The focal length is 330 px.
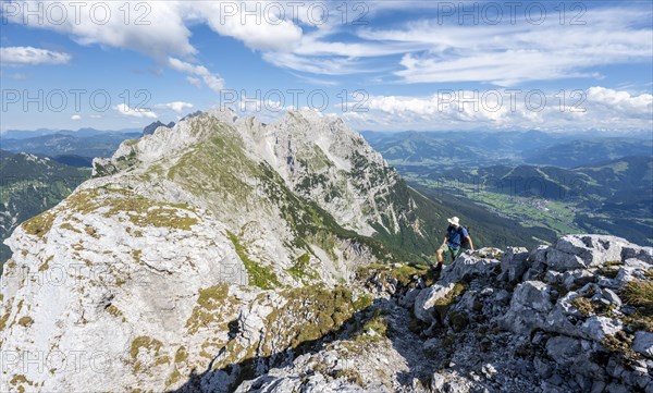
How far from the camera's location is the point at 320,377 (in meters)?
19.4

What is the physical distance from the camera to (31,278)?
1948 inches

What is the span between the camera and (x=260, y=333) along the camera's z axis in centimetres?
4191

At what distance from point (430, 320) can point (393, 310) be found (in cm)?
455

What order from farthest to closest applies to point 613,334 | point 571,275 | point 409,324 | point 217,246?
point 217,246 > point 409,324 > point 571,275 > point 613,334

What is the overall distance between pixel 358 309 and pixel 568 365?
20.7 m

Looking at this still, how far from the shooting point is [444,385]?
18219 mm

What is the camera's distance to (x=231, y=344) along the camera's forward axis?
143 ft

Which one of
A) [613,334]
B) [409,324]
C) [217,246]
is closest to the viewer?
[613,334]

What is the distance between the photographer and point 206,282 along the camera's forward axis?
56.3 m

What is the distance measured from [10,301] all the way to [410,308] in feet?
224

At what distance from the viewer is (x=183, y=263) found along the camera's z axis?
54344mm

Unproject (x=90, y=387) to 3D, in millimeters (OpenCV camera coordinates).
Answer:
(-32077, 25928, 45594)

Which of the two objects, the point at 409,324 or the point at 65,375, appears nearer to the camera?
the point at 409,324

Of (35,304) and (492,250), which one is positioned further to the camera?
(35,304)

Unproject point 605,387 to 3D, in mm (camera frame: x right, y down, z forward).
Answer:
(13004, 8872, 15602)

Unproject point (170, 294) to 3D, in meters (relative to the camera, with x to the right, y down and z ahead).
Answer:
(-24.47, 15.35, 52.47)

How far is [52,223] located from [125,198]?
11.3m

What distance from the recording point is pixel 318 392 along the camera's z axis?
58.6ft

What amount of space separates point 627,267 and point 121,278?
189 ft

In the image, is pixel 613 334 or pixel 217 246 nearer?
pixel 613 334

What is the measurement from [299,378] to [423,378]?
7.29m

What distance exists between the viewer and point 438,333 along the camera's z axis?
25.8 m
